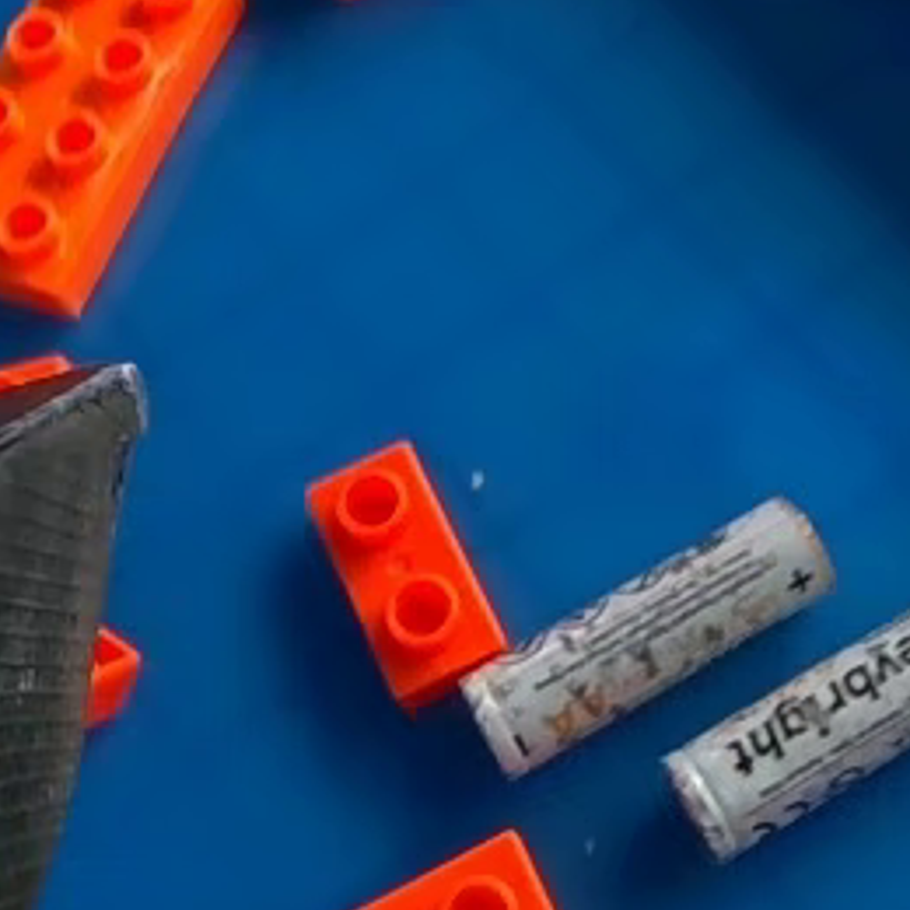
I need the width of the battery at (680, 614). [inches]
0.5 inches.
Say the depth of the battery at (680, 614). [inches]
6.4 inches.
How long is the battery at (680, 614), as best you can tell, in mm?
45 millimetres.
